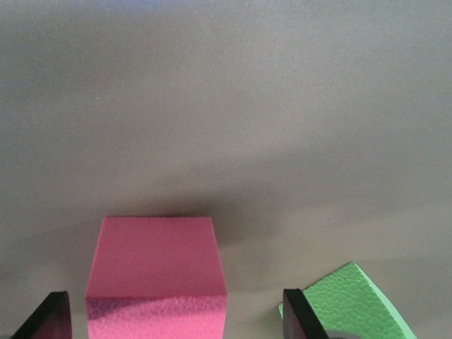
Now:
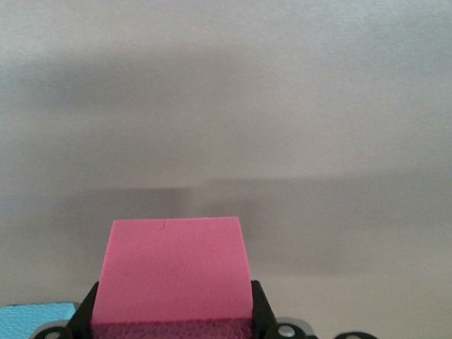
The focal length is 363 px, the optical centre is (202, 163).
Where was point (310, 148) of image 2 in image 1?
[81, 64]
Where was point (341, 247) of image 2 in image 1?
[157, 191]
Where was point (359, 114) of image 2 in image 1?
[134, 7]
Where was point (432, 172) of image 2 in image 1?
[250, 83]
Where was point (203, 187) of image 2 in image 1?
out of view
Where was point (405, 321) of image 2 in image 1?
[254, 268]
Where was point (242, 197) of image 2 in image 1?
[9, 141]
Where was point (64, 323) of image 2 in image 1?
on the gripper
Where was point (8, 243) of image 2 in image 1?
out of view
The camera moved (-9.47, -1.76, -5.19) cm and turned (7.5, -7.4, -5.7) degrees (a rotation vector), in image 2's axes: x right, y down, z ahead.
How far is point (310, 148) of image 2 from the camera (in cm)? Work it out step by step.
In image 1: (81, 64)
Lens distortion: small
Without the rotation = (81, 64) rotated by (-7.5, 7.4, 5.7) degrees = (141, 107)
Disparity in x = 141 − 310 = -169 px
Pixels from centre = 141 − 202 = -61 px
Depth = (focal length × move right − pixels from centre × move ahead) / disparity = (363 × (-9.47) − (-61) × (-5.19)) / (-169) = (-3437.61 − 316.59) / (-169) = -3754.2 / (-169) = 22.2 cm
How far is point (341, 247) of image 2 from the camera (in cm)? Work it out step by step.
In image 1: (157, 191)
Lens distortion: small
Without the rotation = (157, 191) rotated by (-7.5, 7.4, 5.7) degrees = (199, 237)
Disparity in x = 199 − 341 = -142 px
Pixels from centre = 199 − 202 = -3 px
Depth = (focal length × move right − pixels from centre × move ahead) / disparity = (363 × (-9.47) − (-3) × (-5.19)) / (-142) = (-3437.61 − 15.57) / (-142) = -3453.18 / (-142) = 24.3 cm
